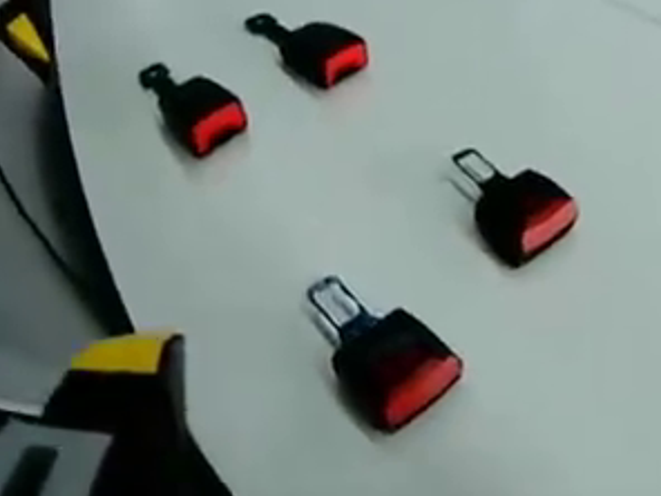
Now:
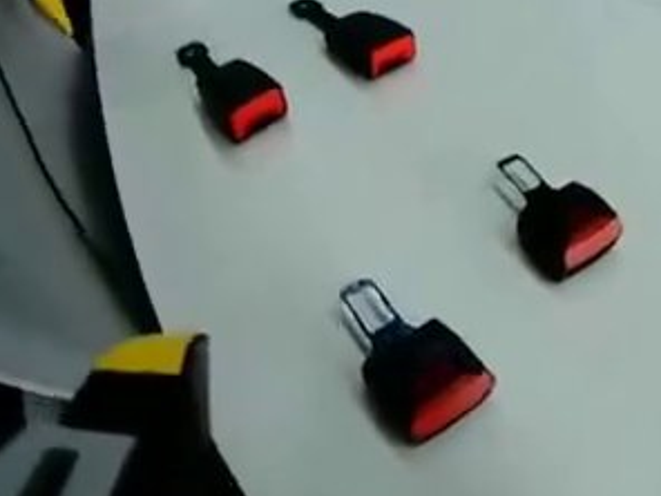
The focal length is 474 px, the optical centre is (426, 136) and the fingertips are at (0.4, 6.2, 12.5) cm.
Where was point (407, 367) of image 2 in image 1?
[375, 356]
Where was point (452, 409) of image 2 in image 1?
[423, 396]
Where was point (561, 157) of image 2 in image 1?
[514, 148]
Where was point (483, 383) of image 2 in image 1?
[451, 368]
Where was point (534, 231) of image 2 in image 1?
[491, 219]
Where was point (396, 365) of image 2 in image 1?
[364, 355]
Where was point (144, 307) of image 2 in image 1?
[118, 317]
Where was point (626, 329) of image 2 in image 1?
[588, 308]
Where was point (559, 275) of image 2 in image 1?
[517, 261]
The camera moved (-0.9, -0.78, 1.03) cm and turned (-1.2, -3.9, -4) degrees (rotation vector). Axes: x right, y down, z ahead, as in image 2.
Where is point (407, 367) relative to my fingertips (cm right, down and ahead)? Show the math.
In image 1: (375, 356)
Lens distortion: too large to triangulate
Depth ≈ 19.7 cm
Right of the camera ≈ -0.8 cm
Down from the camera ≈ 10.5 cm
Offset = (right, down, depth) - fingertips = (-0.8, 10.5, 19.7) - (0.4, 6.2, 12.5) = (-1.2, 4.3, 7.2) cm
Between the fingers? no
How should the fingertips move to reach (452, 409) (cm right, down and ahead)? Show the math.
In image 1: (423, 396)
Lens distortion: too large to triangulate
Depth ≈ 18.8 cm
Right of the camera ≈ 1.2 cm
Down from the camera ≈ 12.3 cm
Offset = (right, down, depth) - fingertips = (1.2, 12.3, 18.8) - (0.4, 6.2, 12.5) = (0.8, 6.1, 6.3) cm
Between the fingers? no
